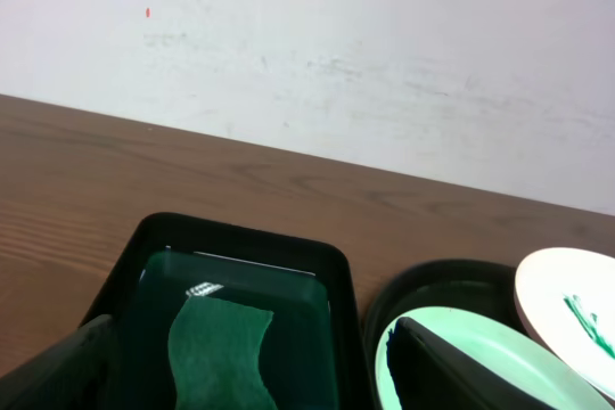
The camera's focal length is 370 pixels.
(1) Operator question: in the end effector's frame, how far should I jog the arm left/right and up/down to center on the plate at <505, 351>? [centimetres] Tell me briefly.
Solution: Shift 21.3 centimeters right and 17.6 centimeters down.
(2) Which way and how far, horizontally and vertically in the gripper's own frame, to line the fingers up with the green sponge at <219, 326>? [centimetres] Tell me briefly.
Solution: It's 2.5 centimeters left and 11.7 centimeters down.
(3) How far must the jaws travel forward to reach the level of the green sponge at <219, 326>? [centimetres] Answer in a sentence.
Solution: The approach-axis offset between the TCP and the green sponge at <219, 326> is 12.4 centimeters.
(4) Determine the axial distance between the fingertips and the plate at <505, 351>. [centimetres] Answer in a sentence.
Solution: For the fingertips to be even with the plate at <505, 351>, the arm must advance 15.5 centimeters.
